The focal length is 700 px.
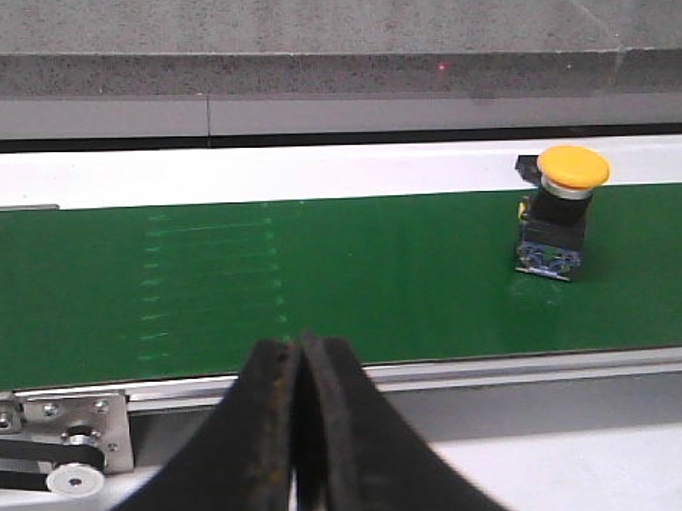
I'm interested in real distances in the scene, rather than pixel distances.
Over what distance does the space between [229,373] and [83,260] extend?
12.5cm

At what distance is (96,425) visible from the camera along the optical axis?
36.1 cm

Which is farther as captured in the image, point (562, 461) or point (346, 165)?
point (346, 165)

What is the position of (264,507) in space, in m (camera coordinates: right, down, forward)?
(-0.007, 0.024, 0.069)

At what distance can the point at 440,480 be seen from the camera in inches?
3.01

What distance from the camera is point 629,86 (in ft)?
2.200

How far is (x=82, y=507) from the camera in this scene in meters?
0.373

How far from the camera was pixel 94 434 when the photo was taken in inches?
14.27

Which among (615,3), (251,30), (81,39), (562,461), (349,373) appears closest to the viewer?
(349,373)

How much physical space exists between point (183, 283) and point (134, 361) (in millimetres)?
62

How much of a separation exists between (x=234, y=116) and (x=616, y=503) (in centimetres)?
42.8

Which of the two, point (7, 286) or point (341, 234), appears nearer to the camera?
point (7, 286)

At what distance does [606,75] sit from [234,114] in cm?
34.1

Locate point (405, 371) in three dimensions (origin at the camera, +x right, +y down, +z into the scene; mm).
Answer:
(34, 61, 378)

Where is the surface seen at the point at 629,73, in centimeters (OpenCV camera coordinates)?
(26.3, -16.7, 65.9)

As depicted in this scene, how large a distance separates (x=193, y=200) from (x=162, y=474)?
0.524 m

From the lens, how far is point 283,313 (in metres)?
0.398

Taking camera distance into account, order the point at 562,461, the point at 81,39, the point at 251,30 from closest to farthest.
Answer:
the point at 562,461 → the point at 81,39 → the point at 251,30

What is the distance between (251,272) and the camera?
42.2cm

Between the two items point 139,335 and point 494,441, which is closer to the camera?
point 139,335

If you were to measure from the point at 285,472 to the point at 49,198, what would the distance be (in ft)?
1.801

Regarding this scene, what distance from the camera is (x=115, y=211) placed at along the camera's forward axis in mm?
454

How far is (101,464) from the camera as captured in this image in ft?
1.161
